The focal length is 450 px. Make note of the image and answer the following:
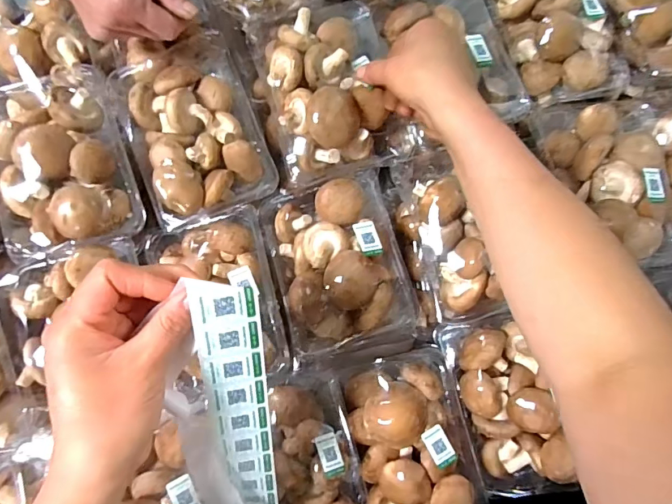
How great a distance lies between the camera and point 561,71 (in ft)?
1.580

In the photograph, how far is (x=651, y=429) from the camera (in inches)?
9.17

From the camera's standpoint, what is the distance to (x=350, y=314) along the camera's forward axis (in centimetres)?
41.9

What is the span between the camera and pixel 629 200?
1.477 feet

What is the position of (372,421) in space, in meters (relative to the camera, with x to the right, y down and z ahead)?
(0.032, 0.157, 0.408)

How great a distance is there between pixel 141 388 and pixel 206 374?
47 mm

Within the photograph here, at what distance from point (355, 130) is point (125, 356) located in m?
0.298

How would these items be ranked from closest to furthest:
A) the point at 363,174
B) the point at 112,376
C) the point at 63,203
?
the point at 112,376 < the point at 63,203 < the point at 363,174

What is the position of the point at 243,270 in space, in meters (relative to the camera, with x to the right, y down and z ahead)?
(-0.088, 0.018, 0.423)

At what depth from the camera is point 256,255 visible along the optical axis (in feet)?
1.407

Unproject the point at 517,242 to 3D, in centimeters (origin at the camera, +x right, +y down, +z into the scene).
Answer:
(12.6, -0.6, 31.9)

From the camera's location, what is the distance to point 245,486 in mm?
336

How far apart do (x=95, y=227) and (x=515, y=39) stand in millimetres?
458

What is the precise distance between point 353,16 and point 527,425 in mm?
434

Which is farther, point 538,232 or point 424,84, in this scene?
point 424,84

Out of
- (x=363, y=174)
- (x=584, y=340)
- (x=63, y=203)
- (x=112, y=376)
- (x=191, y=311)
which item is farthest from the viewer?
(x=363, y=174)

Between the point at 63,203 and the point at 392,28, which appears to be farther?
the point at 392,28

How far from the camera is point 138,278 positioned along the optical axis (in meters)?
0.253

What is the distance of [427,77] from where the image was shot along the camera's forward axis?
0.359 meters

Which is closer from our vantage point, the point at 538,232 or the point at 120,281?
the point at 120,281

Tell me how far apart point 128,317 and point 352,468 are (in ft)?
0.829

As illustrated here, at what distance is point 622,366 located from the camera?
0.870 ft

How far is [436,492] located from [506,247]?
23.4 centimetres
